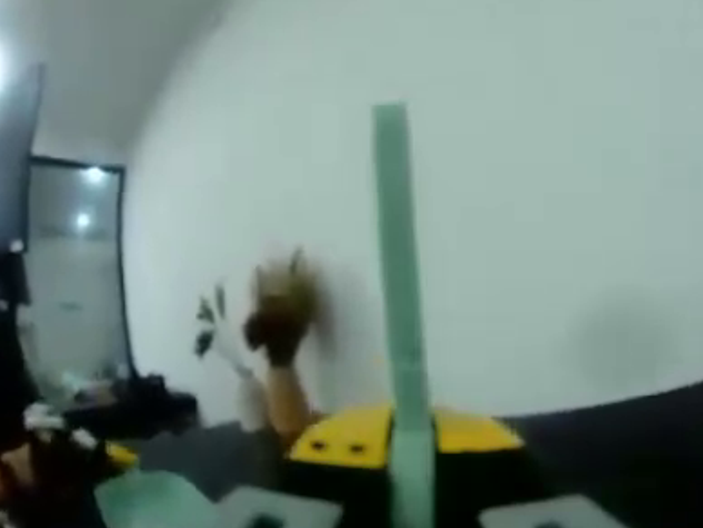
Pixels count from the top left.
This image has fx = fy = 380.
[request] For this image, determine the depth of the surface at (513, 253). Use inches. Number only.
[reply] 20.9
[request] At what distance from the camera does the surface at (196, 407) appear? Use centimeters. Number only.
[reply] 146.9
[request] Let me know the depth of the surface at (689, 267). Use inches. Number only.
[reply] 13.6
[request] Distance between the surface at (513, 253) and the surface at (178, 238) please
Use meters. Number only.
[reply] 1.388
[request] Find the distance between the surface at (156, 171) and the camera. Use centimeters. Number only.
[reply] 180.4
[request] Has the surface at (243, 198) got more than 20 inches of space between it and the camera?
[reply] yes
